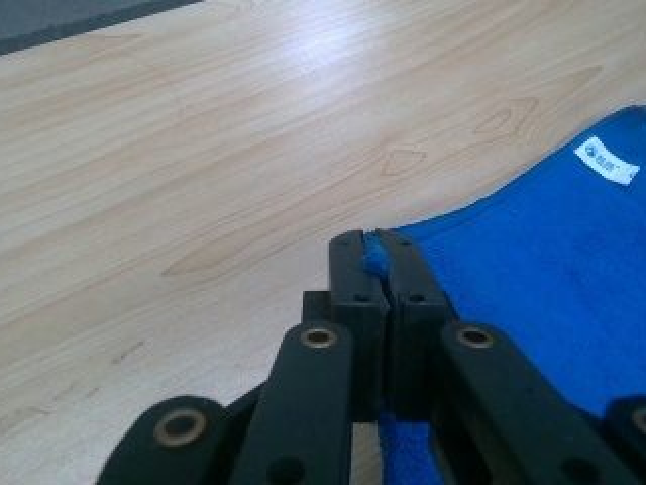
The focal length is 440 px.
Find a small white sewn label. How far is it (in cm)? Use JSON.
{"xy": [606, 160], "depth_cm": 25.8}
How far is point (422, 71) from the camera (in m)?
0.291
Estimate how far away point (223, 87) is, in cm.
26.4
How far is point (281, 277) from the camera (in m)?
0.206
